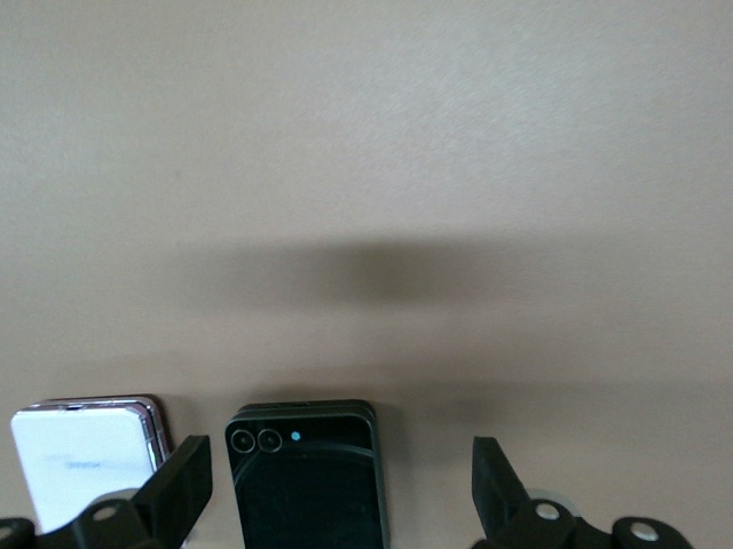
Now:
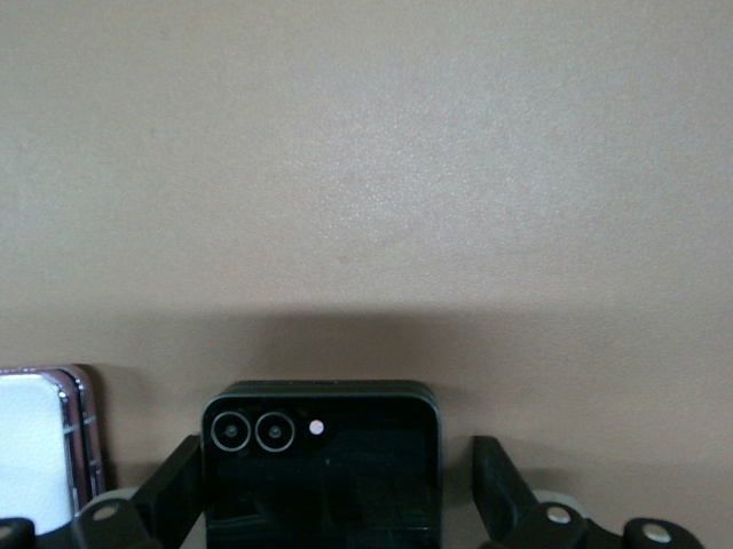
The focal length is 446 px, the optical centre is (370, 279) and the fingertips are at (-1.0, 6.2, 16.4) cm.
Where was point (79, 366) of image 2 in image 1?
[148, 396]
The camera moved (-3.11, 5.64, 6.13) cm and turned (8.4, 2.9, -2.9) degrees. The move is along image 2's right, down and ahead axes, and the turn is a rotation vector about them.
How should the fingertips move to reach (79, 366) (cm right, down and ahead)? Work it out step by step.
Match in image 1: (148, 396)
Lens distortion: small
Without the rotation = (148, 396) rotated by (-8.4, -2.9, 2.9) degrees = (99, 461)
Parallax in y = 461 - 366 = 95 px
Pixels from centre = 461 - 279 = 182 px
Depth = (focal length × move down - pixels from centre × move ahead) / parallax = (446 × 5.64 - 182 × 6.13) / 95 = (2515.44 - 1115.66) / 95 = 1399.78 / 95 = 14.7 cm
Right of the camera = (x - centre x) × depth / focal length = (79 - 370) × 14.7 / 446 = -9.6 cm
Down from the camera = (y - centre y) × depth / focal length = (366 - 279) × 14.7 / 446 = 2.9 cm
From the fingertips = (right, down, depth) - fingertips = (-9.6, 2.9, 14.7) - (-1.0, 6.2, 16.4) = (-8.6, -3.3, -1.7) cm
Between the fingers? no
